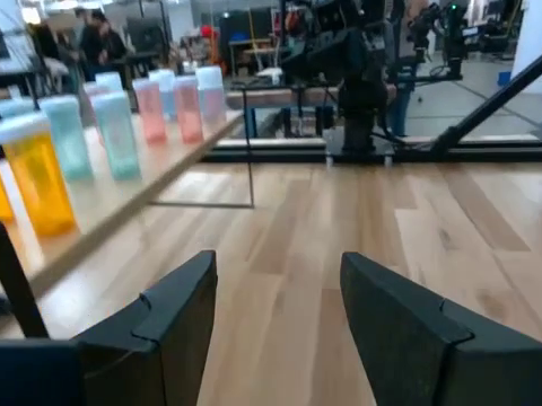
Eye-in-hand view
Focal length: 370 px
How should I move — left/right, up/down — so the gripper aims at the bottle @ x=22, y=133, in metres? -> 0.126 m left, then 0.027 m up
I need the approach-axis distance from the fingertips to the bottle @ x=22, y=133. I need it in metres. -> Approximately 0.087 m
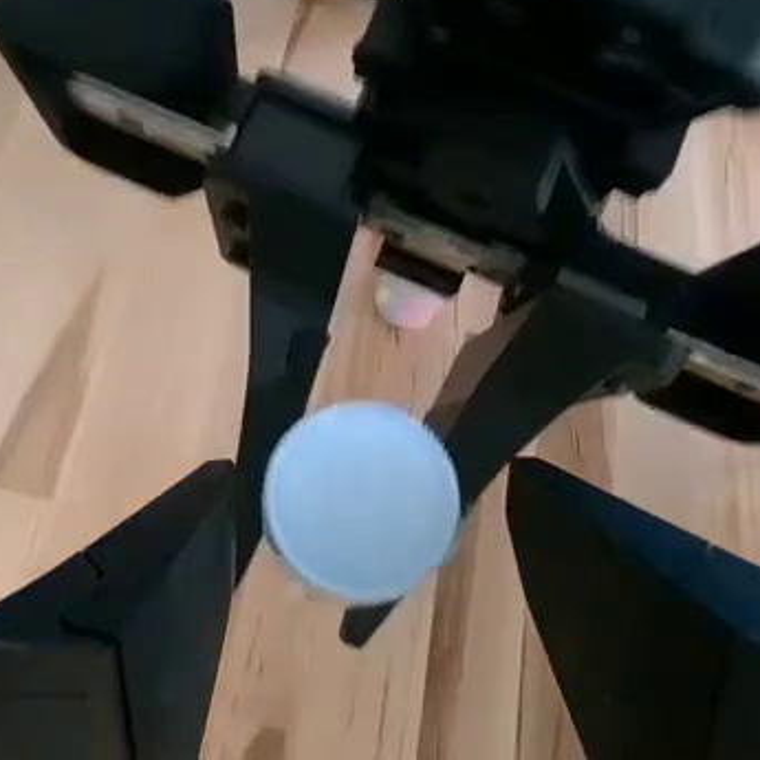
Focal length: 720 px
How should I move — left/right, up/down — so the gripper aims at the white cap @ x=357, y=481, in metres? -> 0.005 m left, then 0.007 m up
